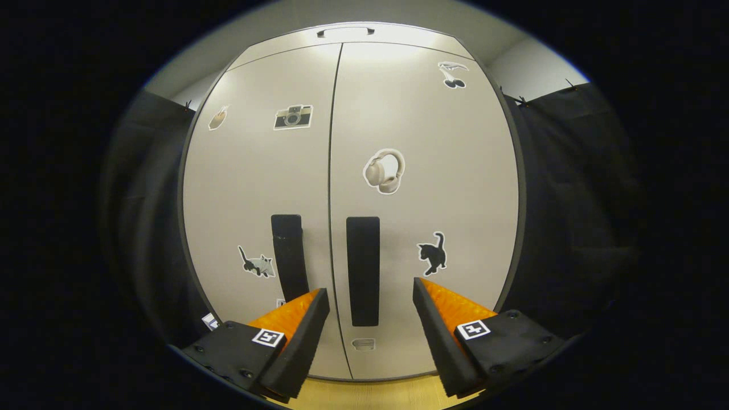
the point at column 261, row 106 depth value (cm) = 22.7
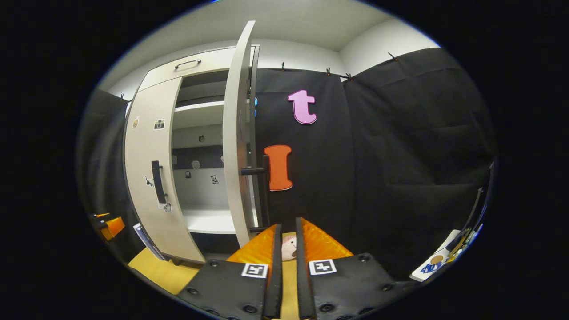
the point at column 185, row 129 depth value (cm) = 25.0
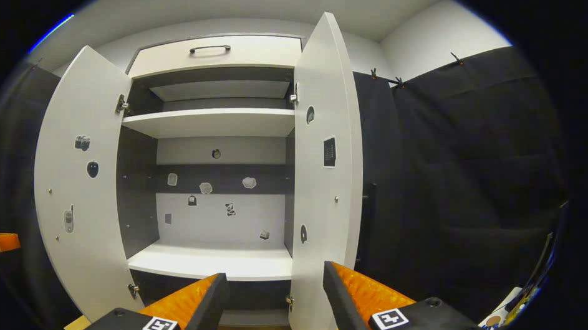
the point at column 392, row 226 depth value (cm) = 43.0
